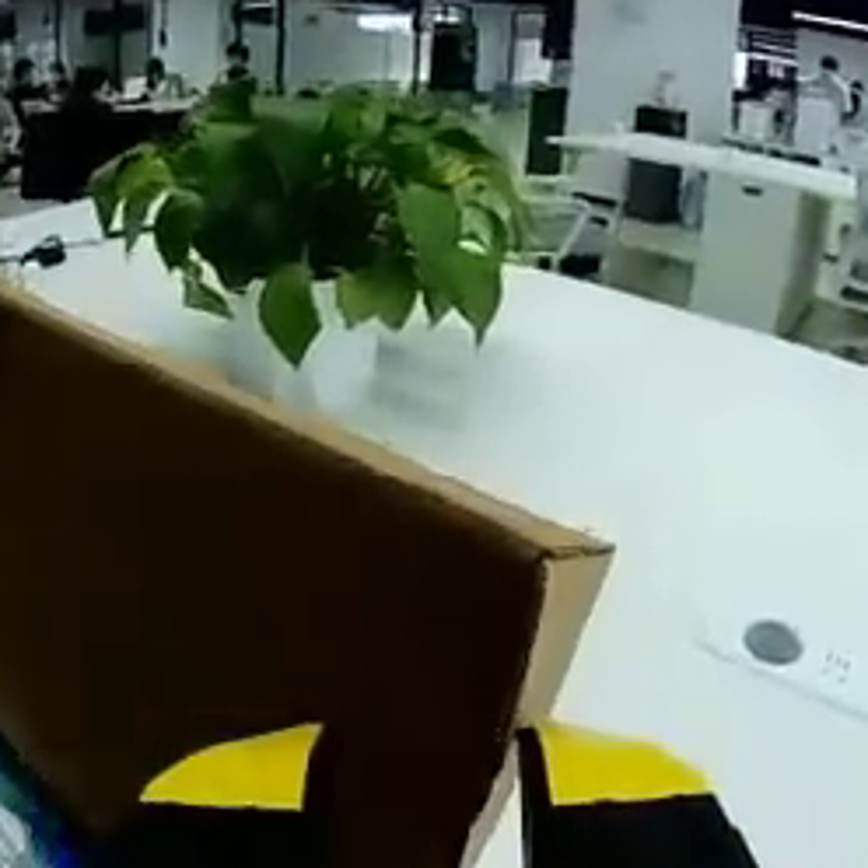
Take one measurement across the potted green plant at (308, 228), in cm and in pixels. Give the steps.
Actual size ≈ 18.6 cm
Opposite edges: (305, 355), (312, 103)
Apparent size = √((312 − 305)² + (355 − 103)²) = 252 px
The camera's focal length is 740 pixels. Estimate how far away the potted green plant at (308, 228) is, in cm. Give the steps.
Distance = focal length × actual size ÷ apparent size = 740 × 18.6 ÷ 252 = 54.6 cm
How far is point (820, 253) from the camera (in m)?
2.969
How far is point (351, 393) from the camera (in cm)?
69.2
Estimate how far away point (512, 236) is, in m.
0.650
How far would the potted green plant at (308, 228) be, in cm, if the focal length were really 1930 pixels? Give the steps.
Distance = focal length × actual size ÷ apparent size = 1930 × 18.6 ÷ 252 = 142.5 cm
